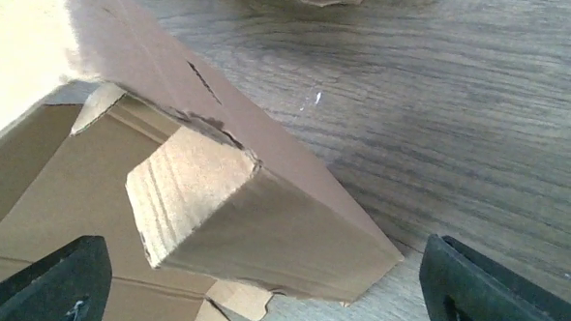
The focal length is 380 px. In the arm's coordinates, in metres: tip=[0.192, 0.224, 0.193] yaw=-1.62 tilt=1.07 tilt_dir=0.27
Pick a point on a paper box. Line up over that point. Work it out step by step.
Paper box: pixel (234, 203)
Where the gripper would land: (412, 311)
Gap right in the image ≈ -0.010 m
Gap up in the image ≈ 0.016 m
Image right, in the arm's axes = (cos(yaw), sin(yaw)) = (cos(-1.62), sin(-1.62)) = (-0.049, -0.999)
Image up, in the arm's axes = (-sin(yaw), cos(yaw)) = (0.999, -0.049)
Move = gap right × image right + gap up × image up = -0.010 × (-0.049, -0.999) + 0.016 × (0.999, -0.049) = (0.016, 0.009) m
Target = tip + move = (0.192, 0.224) + (0.016, 0.009) = (0.208, 0.233) m
Distance to move = √(0.016² + 0.009²) = 0.018 m
Lined up before moving (within 0.02 m)? 0.018 < 0.02, so yes
